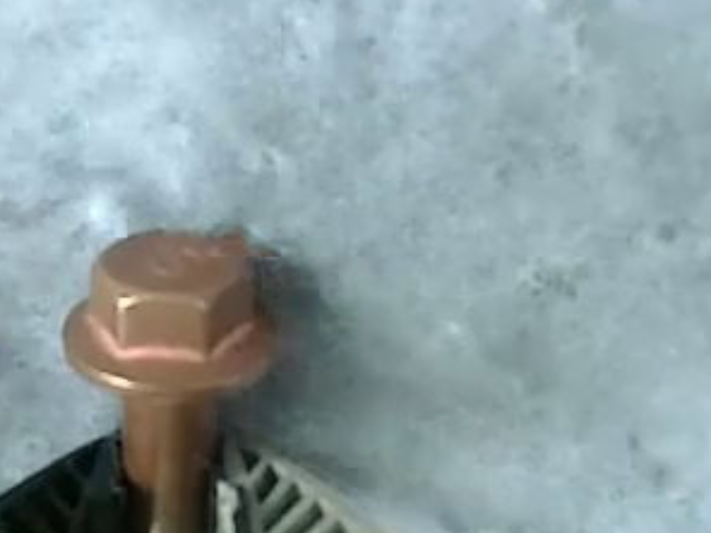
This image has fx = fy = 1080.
What's the depth of the surface at 63,476 in this frame (centimeters)? Number only.

11.6

what depth is the surface at 339,130 at
Report lengths in centimeters. Number only.

11.2

What depth would a depth sensor at the camera report for the copper-coloured bolt located at 164,349 (centimeters)? Number only.

10.6

Tell me the distance from the viewpoint to the surface at 637,154. Report lengths in centimeters. Number only.

11.4

Determine whether the surface at 697,327 is positioned at a distance of less than 20 centimetres from the camera. True or false?

true

How far from the camera would you say the surface at 484,154 is (centimeters)? Number only.

11.4

If I'm looking through this camera, how far away is the surface at 58,507 (centimeters)? Number only.

11.1

